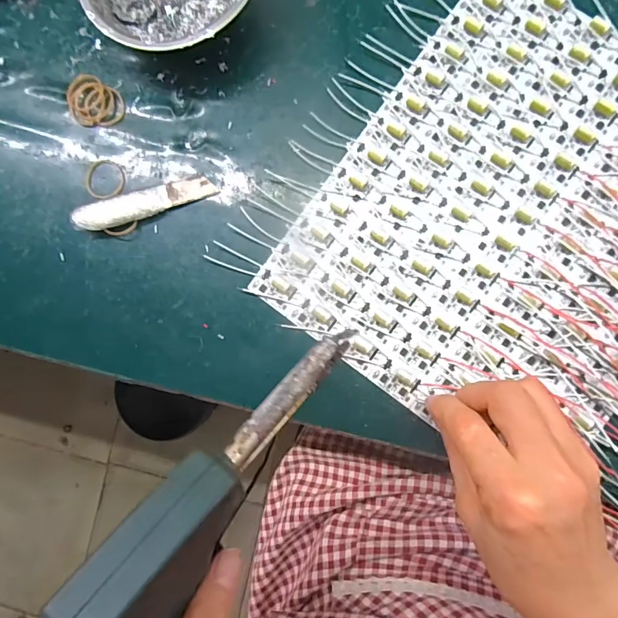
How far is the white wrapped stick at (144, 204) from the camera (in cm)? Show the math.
Opposite edges: (72, 224), (216, 186)
True span ≈ 10.8 cm
Span in the image = √((216 − 72)² + (224 − 186)²) = 149 px
Focal length ≈ 420 px
Depth = focal length × true span ÷ span in the image = 420 × 10.8 ÷ 149 = 30.4 cm
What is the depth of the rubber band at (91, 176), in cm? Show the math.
Opposite edges: (85, 179), (126, 179)
True span ≈ 3.1 cm
Span in the image = 126 − 85 = 41 px
Depth = focal length × true span ÷ span in the image = 420 × 3.1 ÷ 41 = 31.8 cm
